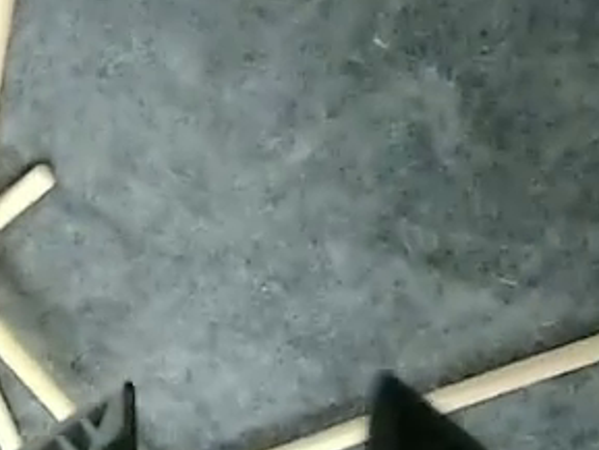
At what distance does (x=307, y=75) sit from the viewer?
0.673 ft

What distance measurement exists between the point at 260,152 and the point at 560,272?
7.5 centimetres

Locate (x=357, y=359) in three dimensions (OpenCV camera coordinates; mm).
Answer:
(14, 33, 226)

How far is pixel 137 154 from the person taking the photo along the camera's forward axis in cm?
20.9

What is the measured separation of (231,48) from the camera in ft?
0.666

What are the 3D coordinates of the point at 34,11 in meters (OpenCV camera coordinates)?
(-0.057, -0.046, 0.200)

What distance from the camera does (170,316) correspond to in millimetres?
221

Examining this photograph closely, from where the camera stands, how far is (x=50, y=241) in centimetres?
21.5

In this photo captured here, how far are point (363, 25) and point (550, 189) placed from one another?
0.056 metres

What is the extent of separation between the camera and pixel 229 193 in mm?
213

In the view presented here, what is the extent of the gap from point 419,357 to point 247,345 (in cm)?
4.1

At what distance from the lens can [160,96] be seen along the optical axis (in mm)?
205

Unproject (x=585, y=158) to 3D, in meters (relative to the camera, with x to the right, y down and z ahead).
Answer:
(0.062, -0.014, 0.212)

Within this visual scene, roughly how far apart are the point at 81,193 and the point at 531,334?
11.0 cm

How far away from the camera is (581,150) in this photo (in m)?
0.212

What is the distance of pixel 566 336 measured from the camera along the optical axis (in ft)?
0.738

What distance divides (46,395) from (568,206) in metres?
0.131

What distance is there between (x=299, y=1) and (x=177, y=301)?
0.243ft
